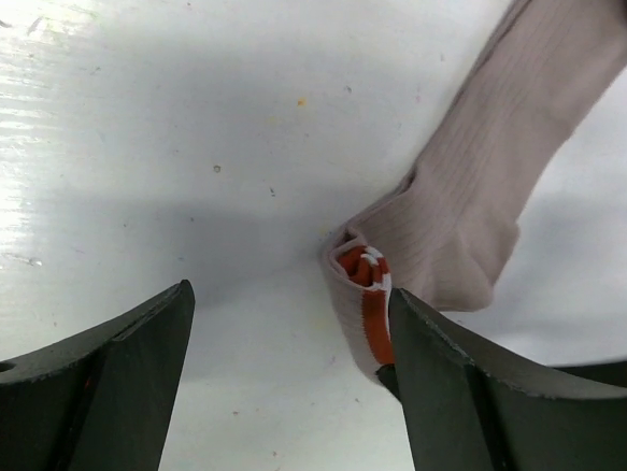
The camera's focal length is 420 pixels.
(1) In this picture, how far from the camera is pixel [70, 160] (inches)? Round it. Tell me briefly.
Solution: Seen from the camera, pixel [70, 160] lies at a depth of 6 inches.
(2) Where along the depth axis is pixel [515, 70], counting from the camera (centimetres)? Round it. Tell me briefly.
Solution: Pixel [515, 70] lies at roughly 21 centimetres from the camera.
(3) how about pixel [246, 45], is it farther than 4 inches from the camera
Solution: yes
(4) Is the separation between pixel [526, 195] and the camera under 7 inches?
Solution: no
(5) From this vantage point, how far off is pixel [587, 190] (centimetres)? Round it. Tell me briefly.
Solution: The range from the camera to pixel [587, 190] is 27 centimetres.
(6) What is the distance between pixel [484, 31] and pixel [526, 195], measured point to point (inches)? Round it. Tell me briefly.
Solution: As the crow flies, pixel [484, 31] to pixel [526, 195] is 4 inches.
